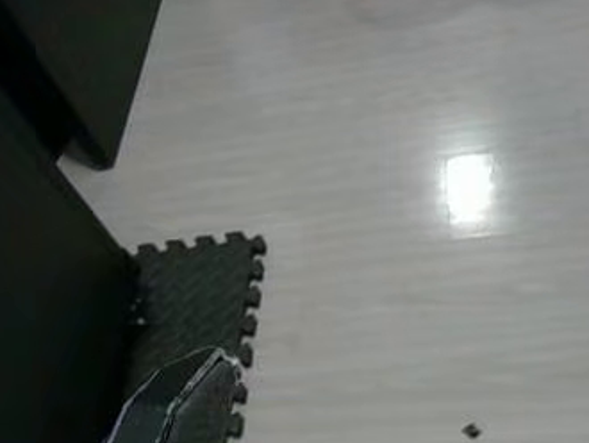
Tell me which of the surface at x=436, y=372 and the surface at x=188, y=309 is more distant from the lens. Answer: The surface at x=188, y=309
What's the distance from my viewpoint to the surface at x=359, y=331? Use cm. Roughly is fine. Answer: 102cm
Estimate depth: the surface at x=366, y=415. Use cm. Roughly is fine. Answer: 93cm
